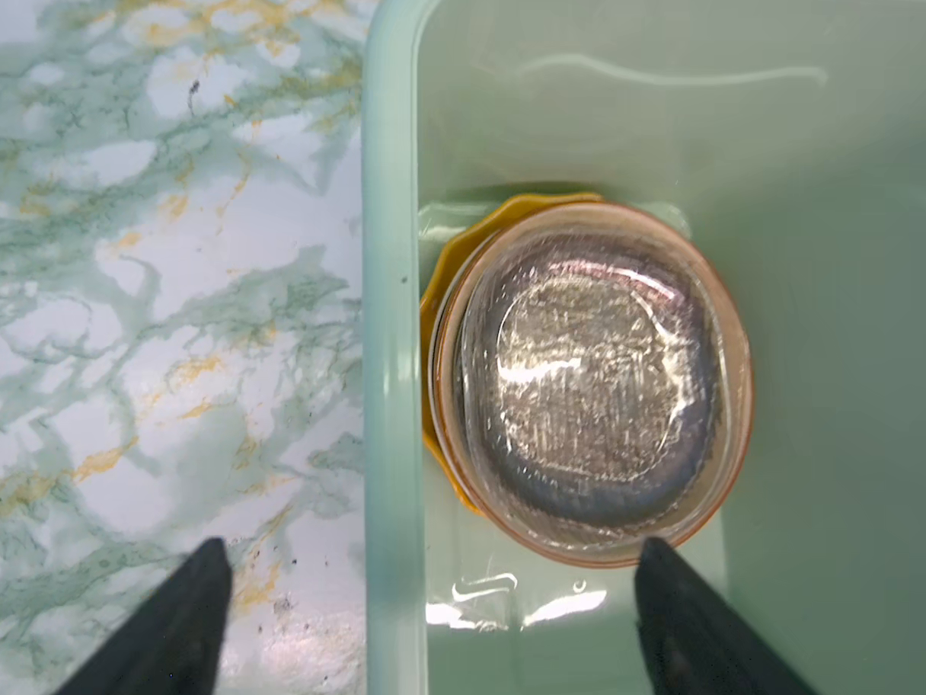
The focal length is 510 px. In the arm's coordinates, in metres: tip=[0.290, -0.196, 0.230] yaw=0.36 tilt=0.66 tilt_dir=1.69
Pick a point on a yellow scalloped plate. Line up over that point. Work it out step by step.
Yellow scalloped plate: at (453, 258)
Spot straight below the gripper: (396, 512)
Gap right in the image: about 0.051 m
Gap up in the image: about 0.092 m
Image right, in the arm's axes = (cos(yaw), sin(yaw)) = (cos(0.36), sin(0.36)) = (0.936, 0.352)
Image up, in the arm's axes = (-sin(yaw), cos(yaw)) = (-0.352, 0.936)
Move = gap right * image right + gap up * image up = 0.051 * (0.936, 0.352) + 0.092 * (-0.352, 0.936) = (0.015, 0.104) m
Goal = tip + move = (0.290, -0.196) + (0.015, 0.104) = (0.305, -0.092) m
Distance to move = sqrt(0.015^2 + 0.104^2) = 0.105 m
Lined up before the move (within 0.02 m)? 0.105 >= 0.02, so no
